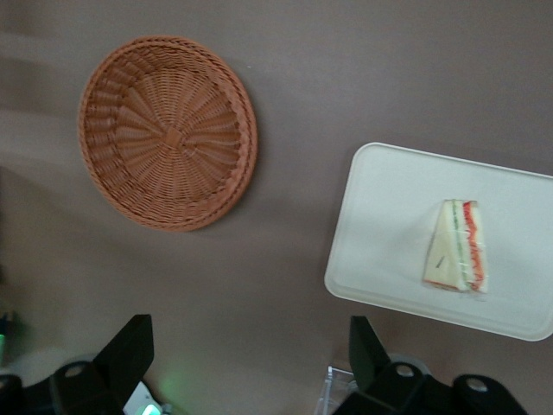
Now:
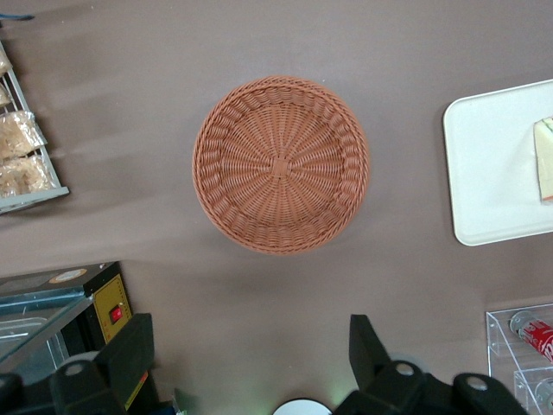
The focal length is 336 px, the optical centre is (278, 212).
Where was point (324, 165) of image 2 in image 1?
[217, 154]
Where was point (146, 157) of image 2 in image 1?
[52, 73]
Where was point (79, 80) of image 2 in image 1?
out of view
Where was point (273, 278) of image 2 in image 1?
[137, 245]
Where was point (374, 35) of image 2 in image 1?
[316, 41]
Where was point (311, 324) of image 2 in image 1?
[159, 305]
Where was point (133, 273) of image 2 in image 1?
[10, 184]
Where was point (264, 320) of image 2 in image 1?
[117, 282]
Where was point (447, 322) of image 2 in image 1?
[289, 359]
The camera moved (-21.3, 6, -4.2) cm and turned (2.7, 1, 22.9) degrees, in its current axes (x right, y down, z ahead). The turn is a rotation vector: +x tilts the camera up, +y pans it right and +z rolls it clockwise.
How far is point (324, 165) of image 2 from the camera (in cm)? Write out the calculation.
Same point in image 1: (217, 154)
Lens distortion: small
With the camera's turn undone = (217, 154) rotated by (-2.7, -1, -22.9) degrees = (197, 199)
Parallax in x = 197 − 324 = -127 px
Pixels from centre = 197 − 278 = -81 px
Depth = (focal length × move right − pixels from centre × move ahead) ÷ parallax = (336 × (-21.3) − (-81) × (-4.2)) ÷ (-127) = (-7156.8 − 340.2) ÷ (-127) = -7497 ÷ (-127) = 59.0 cm
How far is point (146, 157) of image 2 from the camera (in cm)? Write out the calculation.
Same point in image 1: (52, 73)
Lens distortion: small
With the camera's turn undone = (52, 73) rotated by (-2.7, -1, -22.9) degrees = (13, 188)
Parallax in x = 13 − 146 = -133 px
Pixels from centre = 13 − 278 = -265 px
Depth = (focal length × move right − pixels from centre × move ahead) ÷ parallax = (336 × (-21.3) − (-265) × (-4.2)) ÷ (-133) = (-7156.8 − 1113) ÷ (-133) = -8269.8 ÷ (-133) = 62.2 cm
